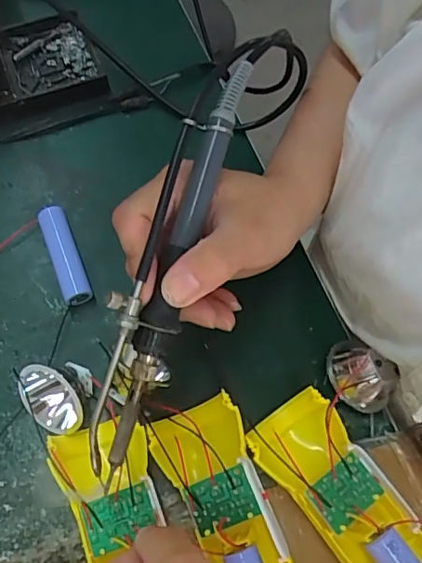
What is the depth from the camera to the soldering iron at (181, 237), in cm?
24.4
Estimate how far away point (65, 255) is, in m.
0.323
